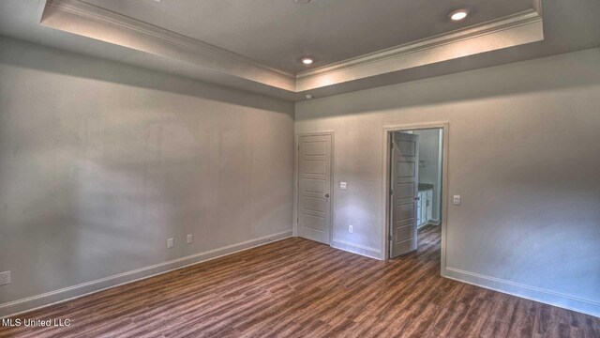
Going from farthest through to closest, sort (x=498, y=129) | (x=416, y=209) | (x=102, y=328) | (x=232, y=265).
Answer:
(x=416, y=209), (x=232, y=265), (x=498, y=129), (x=102, y=328)

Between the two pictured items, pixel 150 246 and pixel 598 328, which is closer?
pixel 598 328

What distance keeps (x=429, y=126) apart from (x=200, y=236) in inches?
149

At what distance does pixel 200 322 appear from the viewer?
2842 millimetres

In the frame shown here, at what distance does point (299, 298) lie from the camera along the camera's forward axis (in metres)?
3.35

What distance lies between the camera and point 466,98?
379 centimetres

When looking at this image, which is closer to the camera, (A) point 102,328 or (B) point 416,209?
(A) point 102,328

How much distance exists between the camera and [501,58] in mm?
3320

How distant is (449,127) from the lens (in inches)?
155

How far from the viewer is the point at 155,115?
3.88 m

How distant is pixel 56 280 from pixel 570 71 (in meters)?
6.04

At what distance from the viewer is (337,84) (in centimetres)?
454

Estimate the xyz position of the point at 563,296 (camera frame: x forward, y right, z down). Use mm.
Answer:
(3150, 2893, 1392)

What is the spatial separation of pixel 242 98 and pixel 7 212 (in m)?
3.28

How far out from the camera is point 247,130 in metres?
5.04

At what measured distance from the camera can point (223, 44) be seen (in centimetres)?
365

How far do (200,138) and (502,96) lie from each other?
4105 millimetres

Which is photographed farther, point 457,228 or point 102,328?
point 457,228

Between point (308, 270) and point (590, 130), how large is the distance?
144 inches

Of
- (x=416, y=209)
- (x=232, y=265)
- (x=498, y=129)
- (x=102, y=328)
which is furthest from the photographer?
(x=416, y=209)

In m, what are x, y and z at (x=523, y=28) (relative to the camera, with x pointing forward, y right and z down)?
(2.90, 2.26, -1.41)

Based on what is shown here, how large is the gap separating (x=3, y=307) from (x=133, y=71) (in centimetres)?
285

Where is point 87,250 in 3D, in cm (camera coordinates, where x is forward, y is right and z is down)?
(336, -248, 95)
